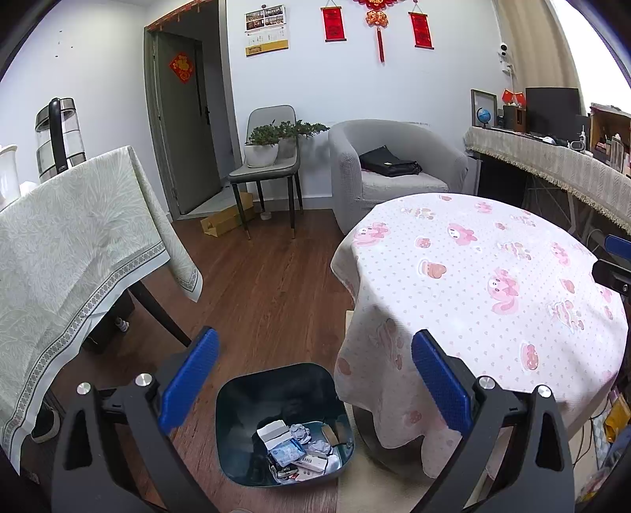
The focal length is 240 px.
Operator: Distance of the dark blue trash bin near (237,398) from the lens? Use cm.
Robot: The dark blue trash bin near (237,398) sits about 41.7 cm away.
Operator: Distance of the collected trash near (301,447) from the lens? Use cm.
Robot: The collected trash near (301,447) sits about 45.6 cm away.
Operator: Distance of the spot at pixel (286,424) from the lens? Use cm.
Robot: The spot at pixel (286,424) sits about 53.8 cm away.
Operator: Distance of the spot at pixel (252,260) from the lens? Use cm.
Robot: The spot at pixel (252,260) sits about 130.4 cm away.
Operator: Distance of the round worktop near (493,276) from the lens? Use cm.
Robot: The round worktop near (493,276) sits about 22.4 cm away.
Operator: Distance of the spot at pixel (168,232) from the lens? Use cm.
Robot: The spot at pixel (168,232) sits about 49.5 cm away.
